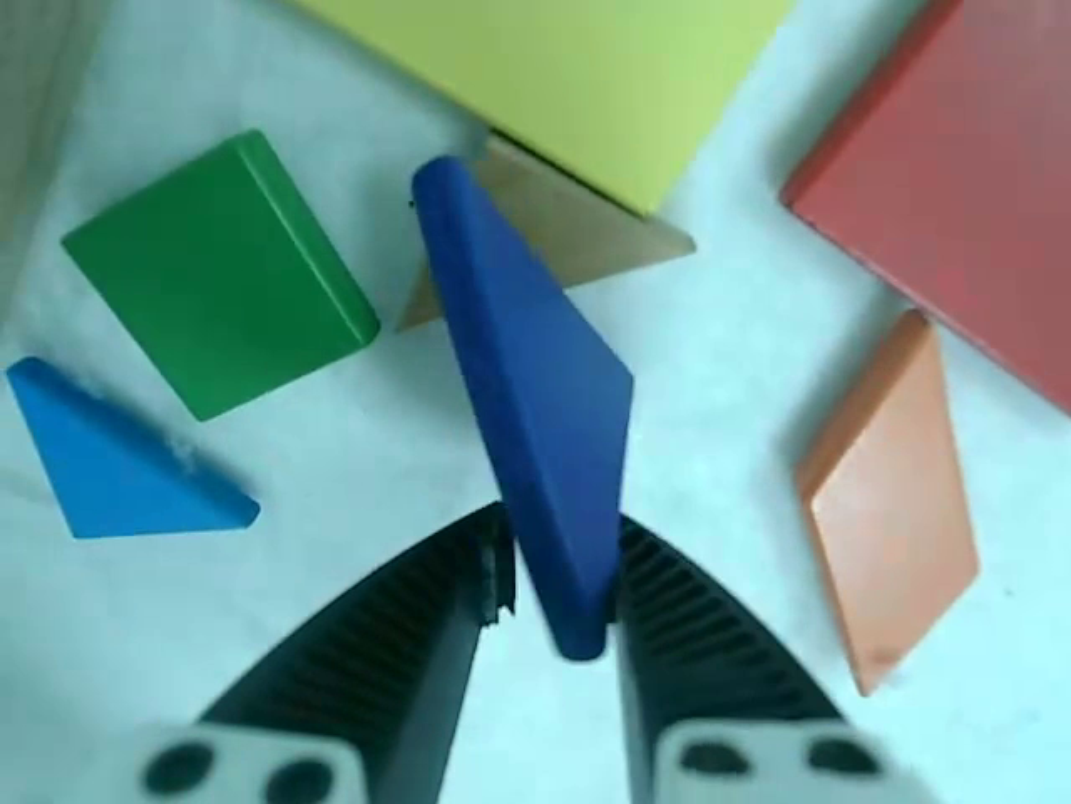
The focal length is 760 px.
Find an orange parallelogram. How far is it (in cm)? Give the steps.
Pixel: (887, 493)
Opposite edges: (805, 517), (963, 489)
Size in the image = sqrt((963 - 805)**2 + (517 - 489)**2) = 160 px
True size ~ 2.6 cm
Distance from the camera = focal length * true size / size in the image = 760 * 2.6 / 160 = 12.3 cm
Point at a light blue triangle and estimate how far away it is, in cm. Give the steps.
Pixel: (117, 471)
Opposite edges: (72, 531), (147, 422)
Size in the image = sqrt((147 - 72)**2 + (531 - 422)**2) = 132 px
True size ~ 2.5 cm
Distance from the camera = focal length * true size / size in the image = 760 * 2.5 / 132 = 14.4 cm
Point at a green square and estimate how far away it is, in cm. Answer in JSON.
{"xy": [220, 277], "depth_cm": 11.6}
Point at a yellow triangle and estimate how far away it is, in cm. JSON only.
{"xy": [569, 69], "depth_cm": 10.4}
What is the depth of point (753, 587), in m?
0.149
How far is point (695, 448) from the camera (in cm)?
13.6
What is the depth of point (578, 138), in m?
0.108
